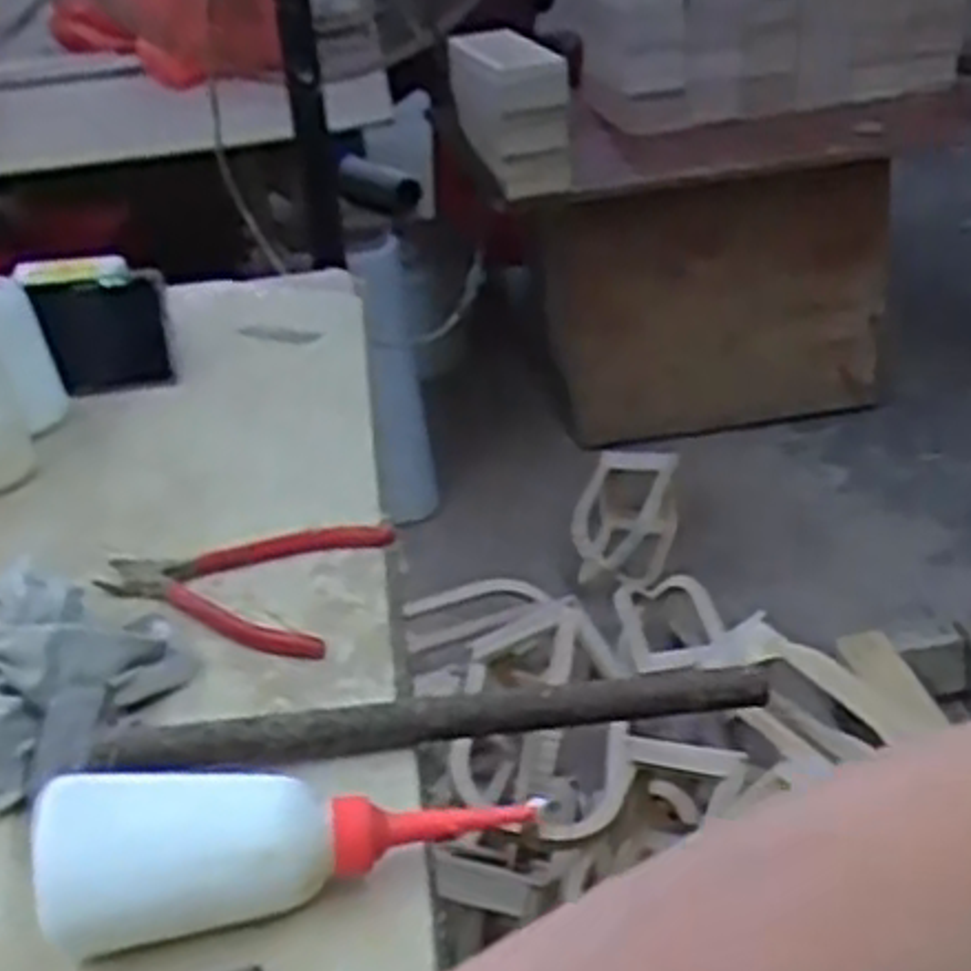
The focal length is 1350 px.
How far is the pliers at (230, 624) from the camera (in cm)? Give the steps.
Edges: (95, 583), (395, 541)
Real span across the line of sight ≈ 15.6 cm
Apparent span = √((395 − 95)² + (583 − 541)²) = 303 px
Distance from the camera = focal length × real span / apparent span = 1350 × 15.6 / 303 = 69.5 cm
